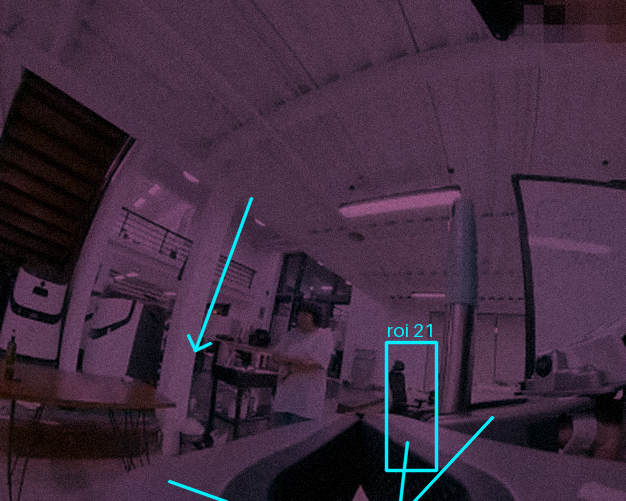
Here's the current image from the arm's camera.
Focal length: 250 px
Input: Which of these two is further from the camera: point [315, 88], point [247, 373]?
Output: point [247, 373]
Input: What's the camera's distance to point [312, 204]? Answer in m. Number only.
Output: 3.10
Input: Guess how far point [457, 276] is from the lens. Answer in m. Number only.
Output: 0.15
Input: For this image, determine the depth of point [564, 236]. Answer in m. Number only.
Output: 0.43
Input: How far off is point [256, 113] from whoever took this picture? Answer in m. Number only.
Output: 1.70
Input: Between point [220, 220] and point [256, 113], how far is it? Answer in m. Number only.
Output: 1.17
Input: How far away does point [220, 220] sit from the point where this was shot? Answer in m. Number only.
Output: 2.51
